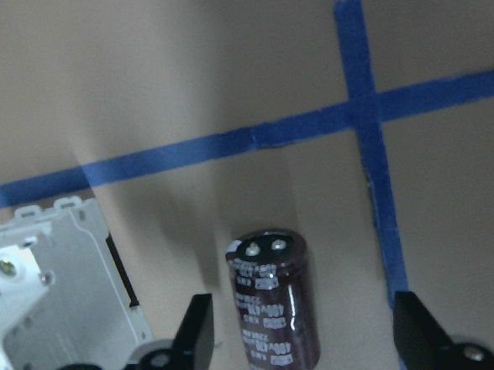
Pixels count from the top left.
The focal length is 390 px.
Prompt: Measure the gap from the fingertips to the capacitor. Report lengths in cm. Leave out the unit.
Response: 3.2

Prompt: Measure the gap from the fingertips to the white breaker. Report lengths in cm. Leave out the unit.
Response: 9.2

